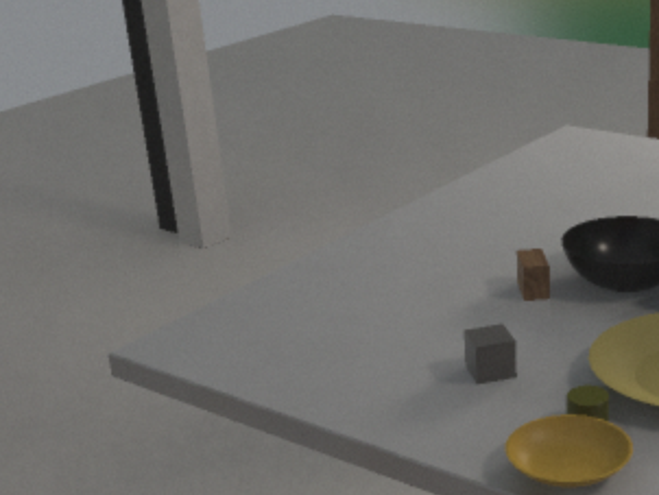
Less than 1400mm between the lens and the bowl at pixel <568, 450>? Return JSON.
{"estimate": true}
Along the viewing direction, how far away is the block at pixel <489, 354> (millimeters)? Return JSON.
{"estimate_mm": 1159}
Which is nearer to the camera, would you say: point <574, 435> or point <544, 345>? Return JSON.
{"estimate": "point <574, 435>"}
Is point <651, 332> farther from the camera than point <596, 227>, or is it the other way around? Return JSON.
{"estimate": "point <596, 227>"}
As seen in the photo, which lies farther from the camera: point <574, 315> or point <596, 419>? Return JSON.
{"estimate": "point <574, 315>"}
